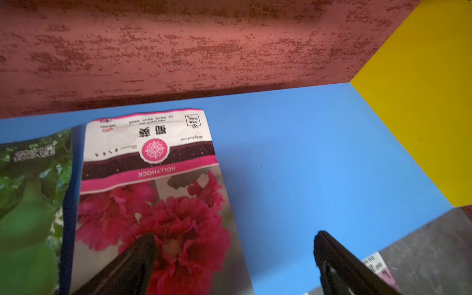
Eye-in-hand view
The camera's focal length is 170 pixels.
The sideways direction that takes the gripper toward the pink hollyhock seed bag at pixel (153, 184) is left.
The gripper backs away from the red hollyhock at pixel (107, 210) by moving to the right.
